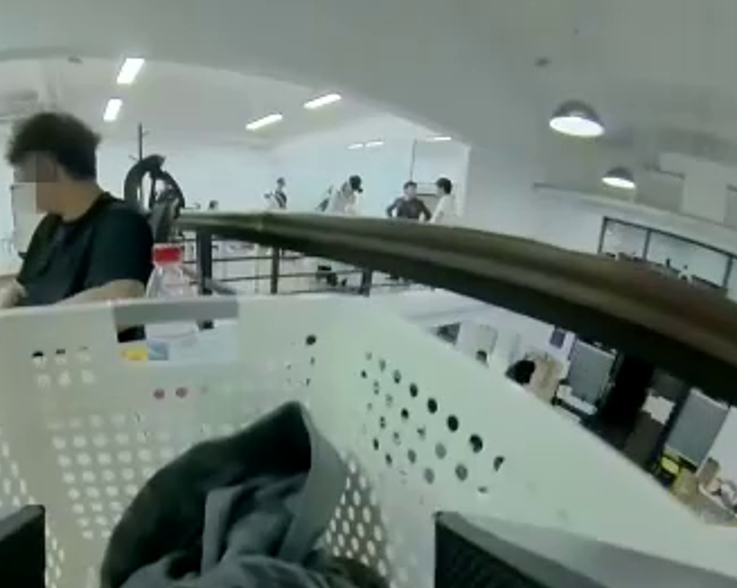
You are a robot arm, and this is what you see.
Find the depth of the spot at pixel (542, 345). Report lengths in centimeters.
Approx. 754.3 centimeters.

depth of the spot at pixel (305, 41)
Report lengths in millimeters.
Approx. 2597 millimeters.

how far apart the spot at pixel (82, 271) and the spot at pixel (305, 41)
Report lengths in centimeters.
Approx. 288.1 centimeters.

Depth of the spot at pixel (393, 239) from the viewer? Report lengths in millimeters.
Approx. 496 millimeters.

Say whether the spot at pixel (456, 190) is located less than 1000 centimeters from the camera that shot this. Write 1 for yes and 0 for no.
1

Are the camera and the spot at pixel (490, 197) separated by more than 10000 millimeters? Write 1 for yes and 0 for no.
0

